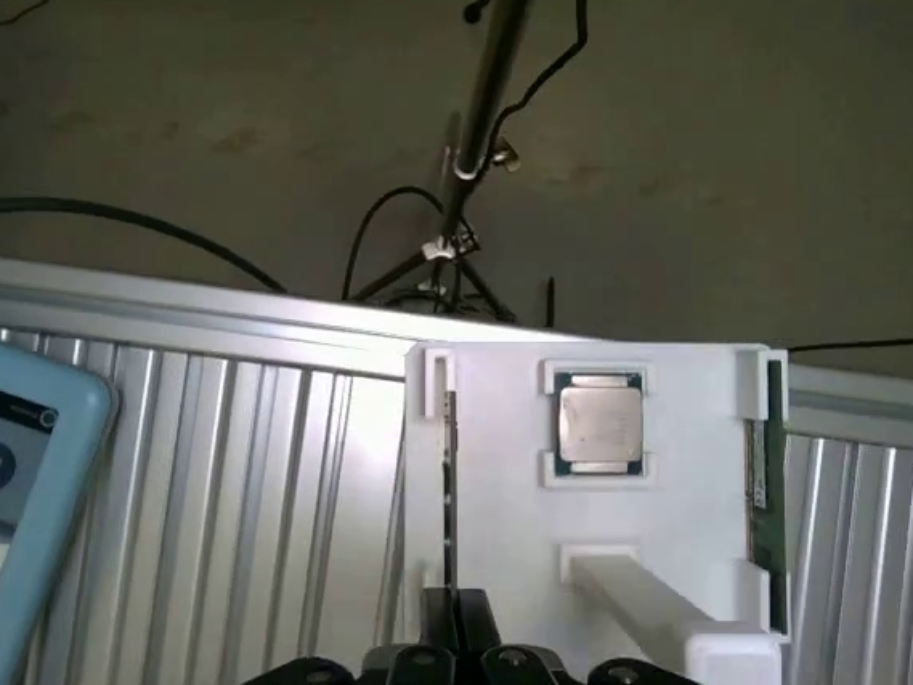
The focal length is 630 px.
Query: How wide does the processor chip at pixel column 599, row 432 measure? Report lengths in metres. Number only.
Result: 0.043
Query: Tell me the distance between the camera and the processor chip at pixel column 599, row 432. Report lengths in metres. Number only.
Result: 0.319
